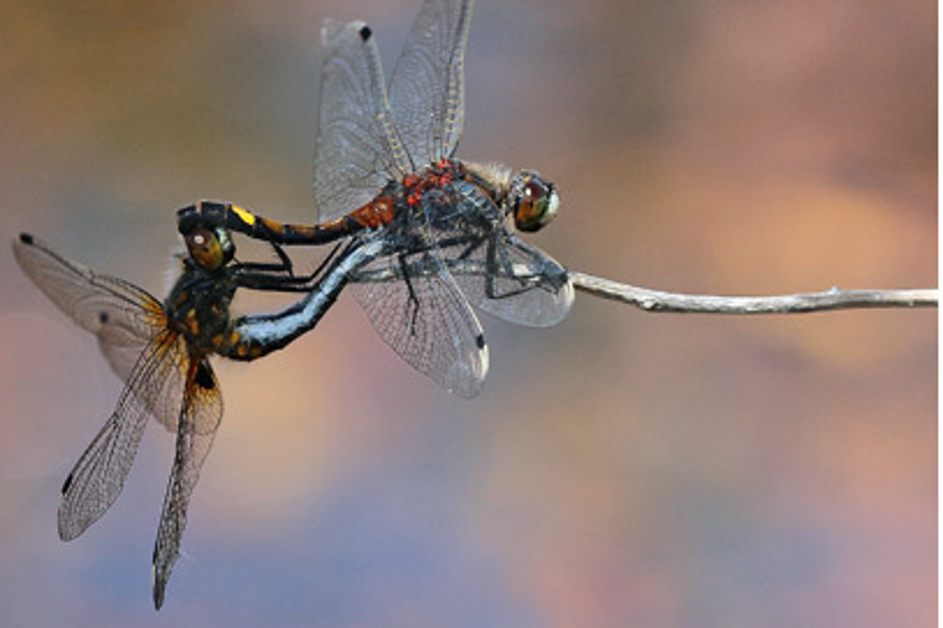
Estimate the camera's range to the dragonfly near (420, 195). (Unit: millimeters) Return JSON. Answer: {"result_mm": 157}
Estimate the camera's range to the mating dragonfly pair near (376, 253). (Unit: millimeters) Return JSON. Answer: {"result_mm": 152}
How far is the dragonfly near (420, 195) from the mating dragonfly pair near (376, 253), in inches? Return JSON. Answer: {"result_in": 0.3}
